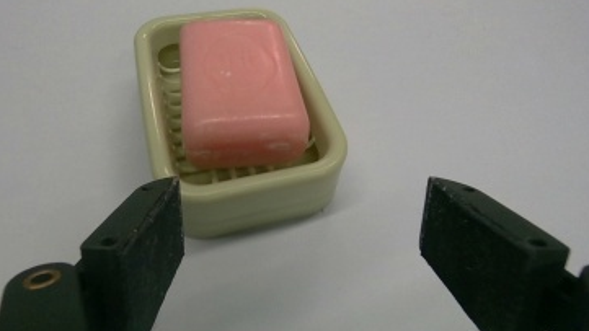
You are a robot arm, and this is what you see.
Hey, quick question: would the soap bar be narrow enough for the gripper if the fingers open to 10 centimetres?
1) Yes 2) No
1)

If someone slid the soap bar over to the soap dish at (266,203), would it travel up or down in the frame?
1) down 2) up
1)

